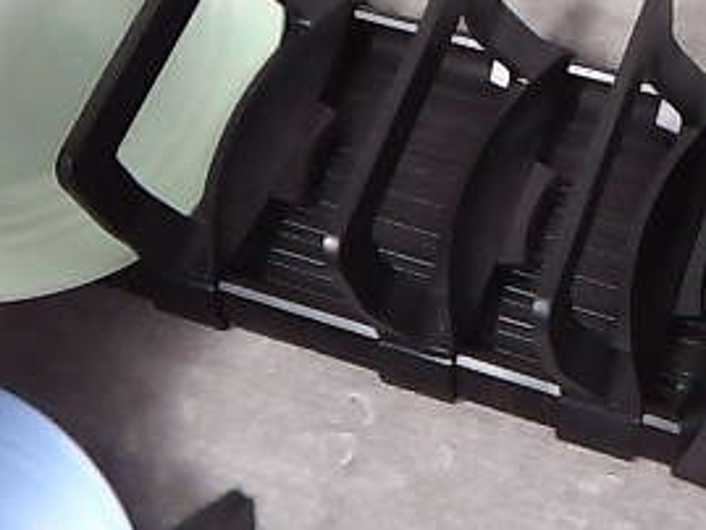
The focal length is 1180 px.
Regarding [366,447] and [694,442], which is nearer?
[694,442]

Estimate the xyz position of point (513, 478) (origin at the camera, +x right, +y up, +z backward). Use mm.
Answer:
(46, -62, -338)

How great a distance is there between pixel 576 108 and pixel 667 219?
0.171 feet

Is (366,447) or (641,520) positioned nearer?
(641,520)

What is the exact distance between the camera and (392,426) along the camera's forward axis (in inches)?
13.88

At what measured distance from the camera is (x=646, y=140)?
0.349m

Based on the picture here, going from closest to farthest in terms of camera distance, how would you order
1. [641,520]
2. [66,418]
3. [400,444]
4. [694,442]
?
[694,442] → [641,520] → [400,444] → [66,418]

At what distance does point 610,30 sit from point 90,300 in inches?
7.54

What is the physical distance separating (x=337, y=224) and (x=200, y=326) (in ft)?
0.325

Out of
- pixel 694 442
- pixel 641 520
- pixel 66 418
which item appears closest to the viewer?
pixel 694 442

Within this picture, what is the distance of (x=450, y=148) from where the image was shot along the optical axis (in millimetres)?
373

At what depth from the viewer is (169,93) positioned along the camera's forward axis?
14.56 inches

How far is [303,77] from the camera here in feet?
1.207

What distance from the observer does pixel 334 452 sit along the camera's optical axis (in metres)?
0.354

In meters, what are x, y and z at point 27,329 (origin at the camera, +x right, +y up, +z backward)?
(-0.101, -0.020, -0.392)

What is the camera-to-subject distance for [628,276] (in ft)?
1.049

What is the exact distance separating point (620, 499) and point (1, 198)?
0.194m

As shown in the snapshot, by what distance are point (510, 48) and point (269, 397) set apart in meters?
0.128

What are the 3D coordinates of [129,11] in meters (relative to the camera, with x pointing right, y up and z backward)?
(-0.069, 0.080, -0.386)

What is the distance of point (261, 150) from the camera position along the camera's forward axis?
14.14 inches

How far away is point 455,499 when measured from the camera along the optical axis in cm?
34.0

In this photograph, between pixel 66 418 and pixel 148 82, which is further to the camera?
pixel 66 418

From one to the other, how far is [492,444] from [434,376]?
1.05 inches
